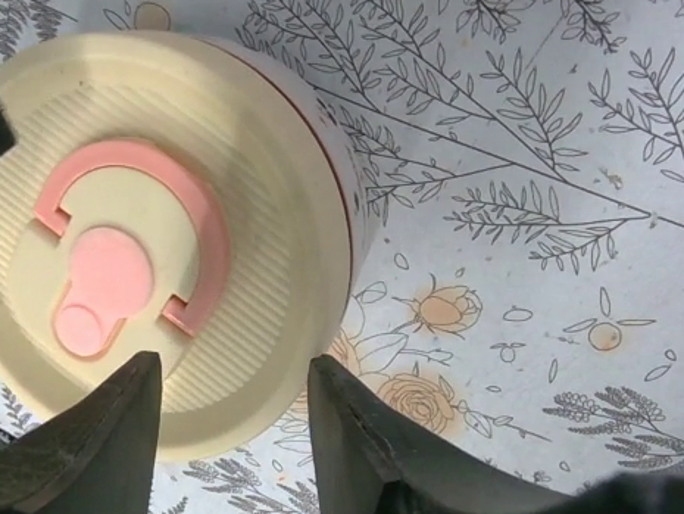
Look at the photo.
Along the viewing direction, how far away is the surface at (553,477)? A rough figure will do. 23 centimeters.
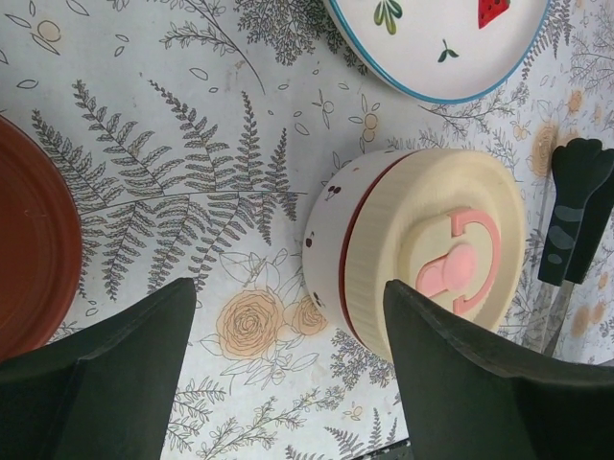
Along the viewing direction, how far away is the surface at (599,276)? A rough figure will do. 46 centimeters.
